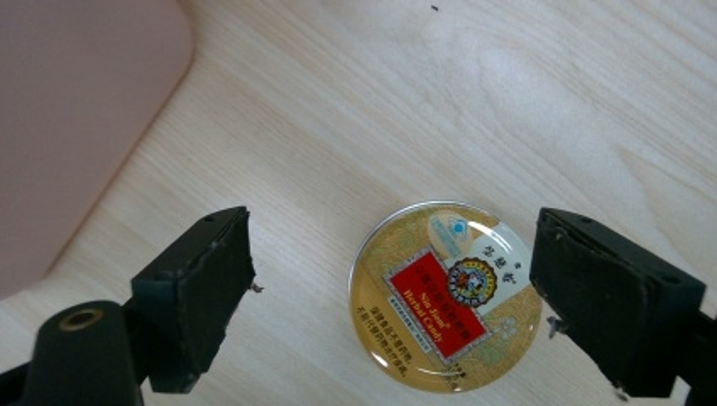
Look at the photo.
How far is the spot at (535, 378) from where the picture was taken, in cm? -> 15.5
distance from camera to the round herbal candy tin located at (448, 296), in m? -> 0.133
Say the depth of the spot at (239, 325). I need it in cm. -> 16.1
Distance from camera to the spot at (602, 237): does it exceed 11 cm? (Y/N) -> N
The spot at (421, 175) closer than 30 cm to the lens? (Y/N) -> Y
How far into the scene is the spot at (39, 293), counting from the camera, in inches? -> 6.5
